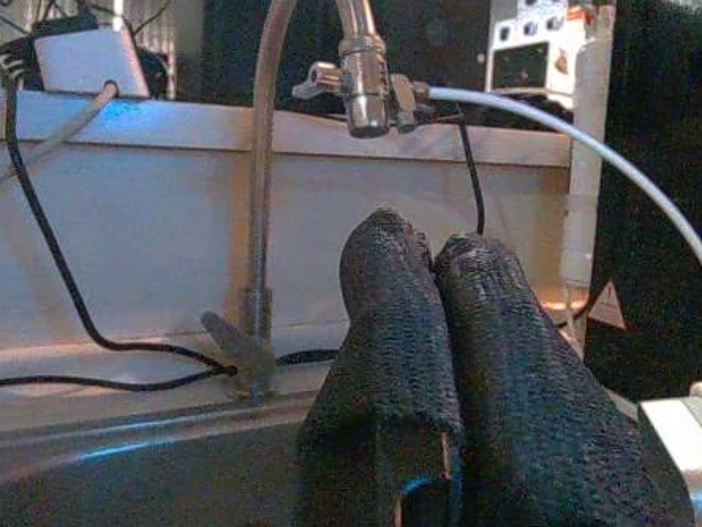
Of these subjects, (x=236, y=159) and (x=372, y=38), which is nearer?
(x=372, y=38)

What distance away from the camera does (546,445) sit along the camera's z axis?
2.33 inches

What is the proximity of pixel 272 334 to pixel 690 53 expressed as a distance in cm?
42.2

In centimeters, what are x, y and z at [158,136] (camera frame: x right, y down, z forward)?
(-14.7, -9.7, 49.2)

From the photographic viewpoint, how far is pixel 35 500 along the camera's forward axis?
416 mm

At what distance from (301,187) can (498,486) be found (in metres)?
0.513

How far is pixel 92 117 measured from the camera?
45.6cm

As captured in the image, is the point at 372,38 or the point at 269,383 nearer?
the point at 372,38

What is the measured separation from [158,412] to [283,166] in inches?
8.66

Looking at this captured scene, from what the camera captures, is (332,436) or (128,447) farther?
(128,447)

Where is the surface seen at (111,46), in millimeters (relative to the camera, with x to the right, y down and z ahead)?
(-167, -151, 444)

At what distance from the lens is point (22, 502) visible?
0.411 m

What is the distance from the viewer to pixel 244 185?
534 millimetres

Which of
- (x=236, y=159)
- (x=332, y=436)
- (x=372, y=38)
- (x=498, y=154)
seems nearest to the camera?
(x=332, y=436)

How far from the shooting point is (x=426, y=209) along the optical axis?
628 millimetres

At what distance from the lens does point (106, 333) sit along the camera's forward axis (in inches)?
20.42

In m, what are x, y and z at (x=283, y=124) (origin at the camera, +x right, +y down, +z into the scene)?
(-0.056, -0.116, 0.532)

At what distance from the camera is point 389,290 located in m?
0.077

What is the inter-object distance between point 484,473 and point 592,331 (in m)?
0.561

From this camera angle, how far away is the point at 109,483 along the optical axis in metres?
0.445

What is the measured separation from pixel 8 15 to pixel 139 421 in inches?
12.57

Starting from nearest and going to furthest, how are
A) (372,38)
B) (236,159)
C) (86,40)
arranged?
(372,38) < (86,40) < (236,159)
